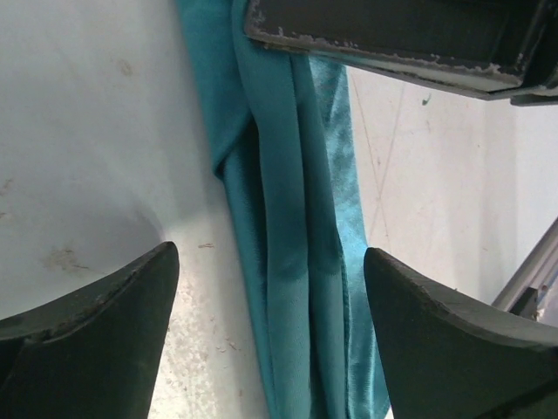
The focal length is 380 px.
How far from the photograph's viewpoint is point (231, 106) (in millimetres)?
147

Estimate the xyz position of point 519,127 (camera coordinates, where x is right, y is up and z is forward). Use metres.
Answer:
(0.241, 0.083, 0.377)

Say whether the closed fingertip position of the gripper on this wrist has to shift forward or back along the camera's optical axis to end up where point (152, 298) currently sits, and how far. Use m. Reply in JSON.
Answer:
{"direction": "back", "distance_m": 0.032}

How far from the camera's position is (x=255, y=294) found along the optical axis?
178mm

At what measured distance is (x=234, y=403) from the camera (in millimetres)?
192

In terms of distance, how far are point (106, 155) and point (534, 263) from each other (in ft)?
1.76

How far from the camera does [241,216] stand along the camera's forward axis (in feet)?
0.53

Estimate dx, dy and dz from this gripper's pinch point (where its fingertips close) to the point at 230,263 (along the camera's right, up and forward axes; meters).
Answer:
(-0.019, -0.007, 0.026)

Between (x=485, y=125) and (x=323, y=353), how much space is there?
255 mm

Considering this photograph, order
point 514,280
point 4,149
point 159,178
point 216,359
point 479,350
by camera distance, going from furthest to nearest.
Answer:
point 514,280 > point 216,359 > point 159,178 > point 4,149 > point 479,350

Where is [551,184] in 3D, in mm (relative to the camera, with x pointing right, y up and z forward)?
(345, 31, 475)

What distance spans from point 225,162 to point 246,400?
0.13 m

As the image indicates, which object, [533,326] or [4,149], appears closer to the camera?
[533,326]

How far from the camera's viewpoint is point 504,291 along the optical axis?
431 millimetres

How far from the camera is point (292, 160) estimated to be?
14.7 cm

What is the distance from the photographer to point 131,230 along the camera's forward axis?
0.14 m

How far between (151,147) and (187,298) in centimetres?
6.7

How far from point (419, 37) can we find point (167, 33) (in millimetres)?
90

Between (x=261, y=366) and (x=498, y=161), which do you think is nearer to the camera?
(x=261, y=366)

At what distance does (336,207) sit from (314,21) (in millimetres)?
110

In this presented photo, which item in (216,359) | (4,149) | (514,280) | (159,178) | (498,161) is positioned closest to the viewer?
(4,149)

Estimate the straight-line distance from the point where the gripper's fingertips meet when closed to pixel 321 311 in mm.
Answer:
47

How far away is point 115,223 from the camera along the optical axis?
0.455ft

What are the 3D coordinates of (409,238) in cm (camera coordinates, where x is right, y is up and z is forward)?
(9.5, -2.1, 27.6)

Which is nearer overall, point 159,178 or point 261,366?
point 159,178

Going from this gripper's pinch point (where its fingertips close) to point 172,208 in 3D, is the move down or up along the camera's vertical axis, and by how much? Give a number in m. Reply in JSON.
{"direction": "up", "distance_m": 0.019}

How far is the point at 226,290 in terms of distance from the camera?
6.96 inches
